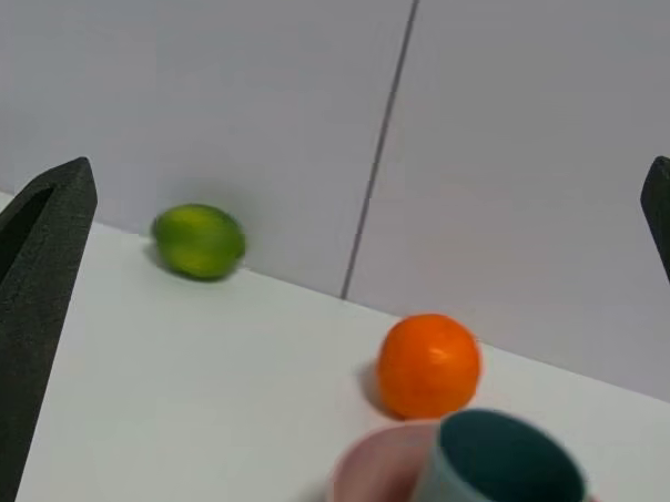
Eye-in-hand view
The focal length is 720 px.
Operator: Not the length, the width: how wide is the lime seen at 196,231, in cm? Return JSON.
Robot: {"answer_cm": 8.0}
